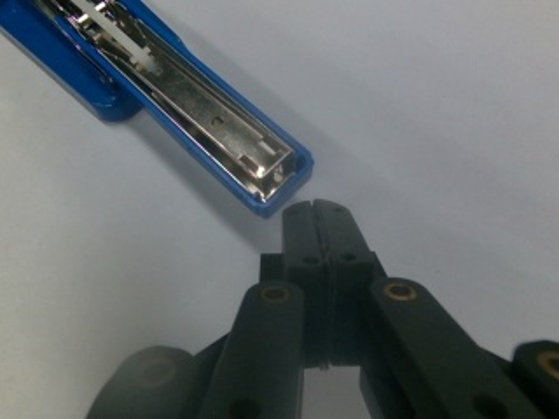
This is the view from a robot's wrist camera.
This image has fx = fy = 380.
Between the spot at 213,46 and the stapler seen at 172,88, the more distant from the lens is the spot at 213,46.
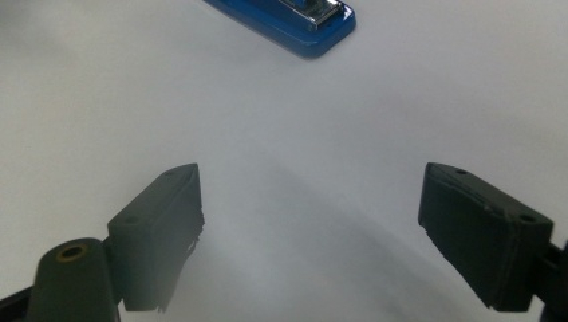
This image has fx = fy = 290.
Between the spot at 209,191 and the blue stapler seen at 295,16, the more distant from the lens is the blue stapler seen at 295,16.
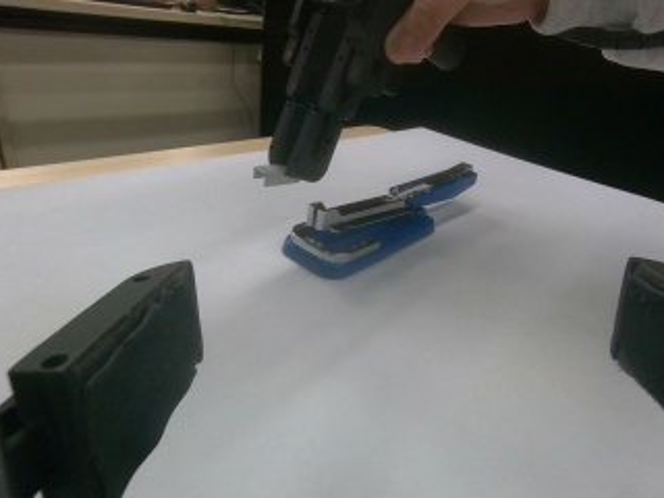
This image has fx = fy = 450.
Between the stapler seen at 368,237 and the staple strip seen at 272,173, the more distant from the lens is the stapler.
